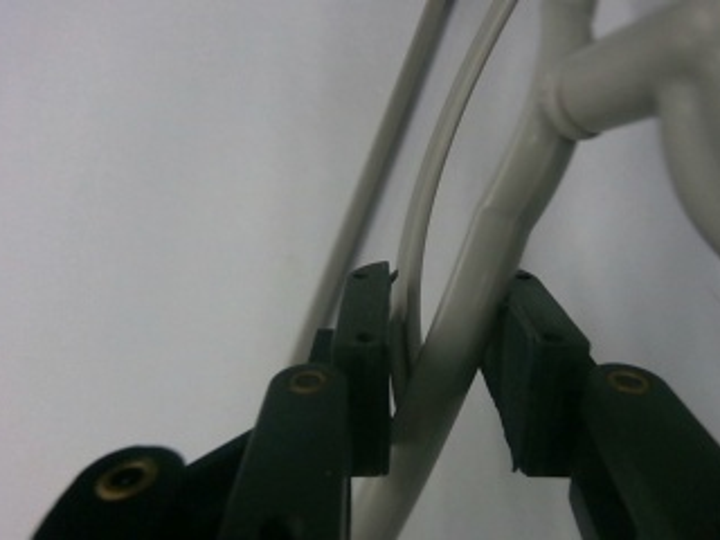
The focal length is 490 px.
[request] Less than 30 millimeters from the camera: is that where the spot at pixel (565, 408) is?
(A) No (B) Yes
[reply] (A)
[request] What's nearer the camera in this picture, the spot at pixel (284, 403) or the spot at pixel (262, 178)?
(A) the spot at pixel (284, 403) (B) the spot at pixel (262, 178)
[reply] (A)
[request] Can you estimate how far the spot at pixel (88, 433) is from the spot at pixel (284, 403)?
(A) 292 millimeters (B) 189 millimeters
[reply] (B)
